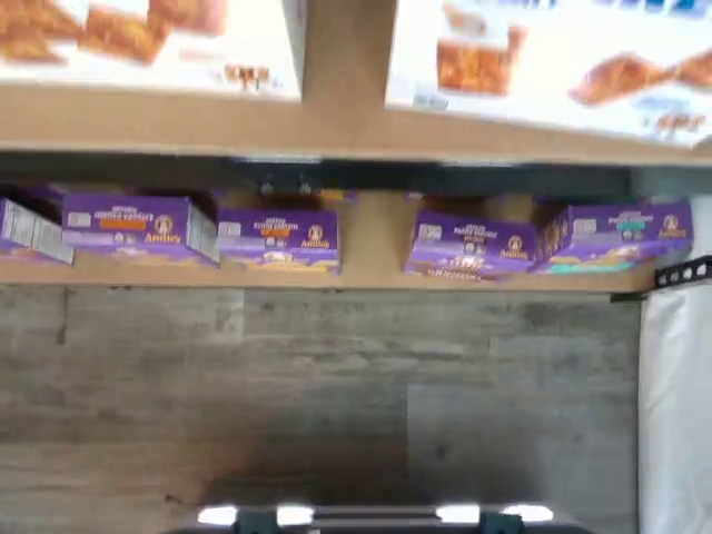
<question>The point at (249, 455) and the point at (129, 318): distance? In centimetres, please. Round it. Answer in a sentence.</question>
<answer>The straight-line distance between the point at (249, 455) and the point at (129, 318) is 28 centimetres.</answer>
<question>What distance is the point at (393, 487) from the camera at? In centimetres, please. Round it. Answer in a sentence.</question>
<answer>From the lens, the point at (393, 487) is about 100 centimetres away.</answer>
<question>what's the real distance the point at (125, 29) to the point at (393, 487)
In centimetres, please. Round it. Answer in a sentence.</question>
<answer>The real-world distance between the point at (125, 29) and the point at (393, 487) is approximately 87 centimetres.</answer>
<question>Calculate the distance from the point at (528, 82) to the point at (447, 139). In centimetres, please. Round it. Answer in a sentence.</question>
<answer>Measured in 3D, the distance from the point at (528, 82) to the point at (447, 139) is 6 centimetres.</answer>
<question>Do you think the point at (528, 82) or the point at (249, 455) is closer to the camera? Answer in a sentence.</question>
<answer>In this photo, of the point at (528, 82) and the point at (249, 455), the one closer to the camera is the point at (528, 82).</answer>
